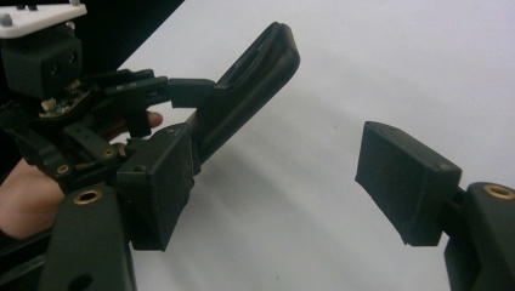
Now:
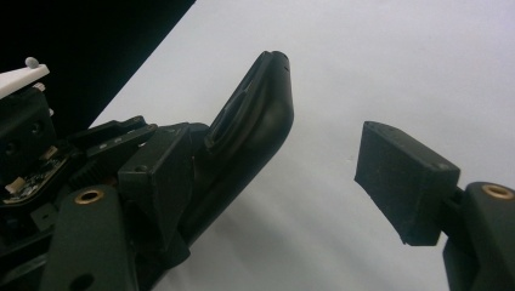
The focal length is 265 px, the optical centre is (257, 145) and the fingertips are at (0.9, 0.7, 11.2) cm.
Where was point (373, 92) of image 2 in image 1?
[356, 72]
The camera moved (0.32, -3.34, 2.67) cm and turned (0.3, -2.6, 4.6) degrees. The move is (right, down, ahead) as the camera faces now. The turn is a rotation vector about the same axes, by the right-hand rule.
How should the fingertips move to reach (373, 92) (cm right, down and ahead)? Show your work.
Same point in image 1: (356, 72)
Lens distortion: small
Without the rotation = (356, 72) rotated by (-0.3, 2.6, -4.6) degrees = (363, 64)
Shift in y = 64 − 92 = -28 px
Pixels from centre = 64 − 145 = -81 px
Depth = (focal length × move down − pixels from centre × move ahead) ÷ shift = (265 × (-3.34) − (-81) × 2.67) ÷ (-28) = (-885.1 − (-216.27)) ÷ (-28) = -668.83 ÷ (-28) = 23.9 cm
Right of the camera = (x − centre x) × depth ÷ focal length = (373 − 257) × 23.9 ÷ 265 = 10.5 cm
Down from the camera = (y − centre y) × depth ÷ focal length = (92 − 145) × 23.9 ÷ 265 = -4.8 cm
From the fingertips = (right, down, depth) − fingertips = (10.5, -4.8, 23.9) − (0.9, 0.7, 11.2) = (9.6, -5.5, 12.7) cm
Would the fingertips close on that exact spot? no
